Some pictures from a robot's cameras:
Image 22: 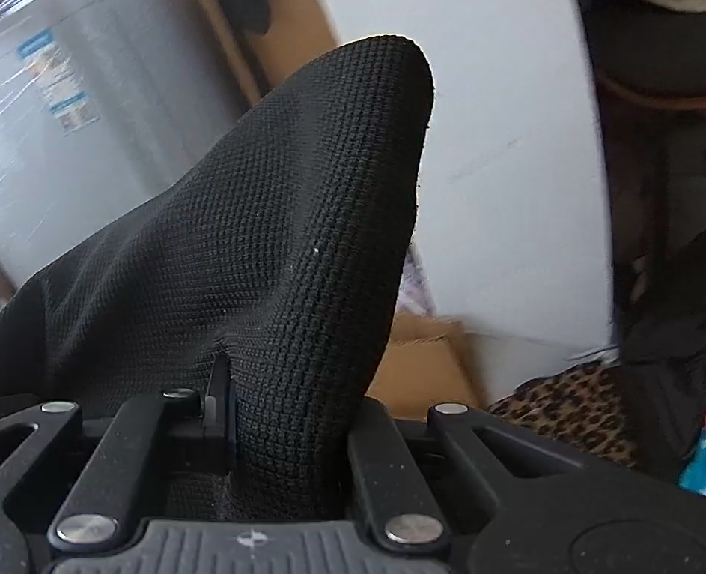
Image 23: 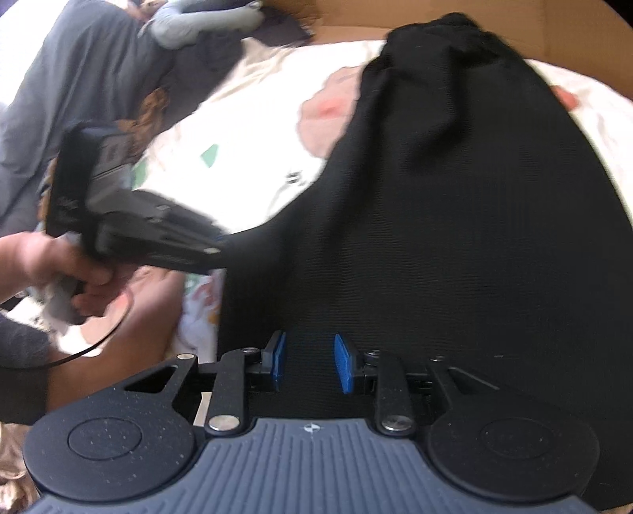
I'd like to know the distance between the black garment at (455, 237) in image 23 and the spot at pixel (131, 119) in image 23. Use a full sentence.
The spot at pixel (131, 119) in image 23 lies at a distance from the black garment at (455, 237) in image 23 of about 28.6 in.
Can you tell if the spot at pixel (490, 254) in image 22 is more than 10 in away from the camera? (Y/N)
Y
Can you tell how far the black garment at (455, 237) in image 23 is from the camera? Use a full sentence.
The camera is separated from the black garment at (455, 237) in image 23 by 7.6 in.
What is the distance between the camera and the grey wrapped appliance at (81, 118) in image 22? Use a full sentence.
Seen from the camera, the grey wrapped appliance at (81, 118) in image 22 lies at a depth of 26.3 in.
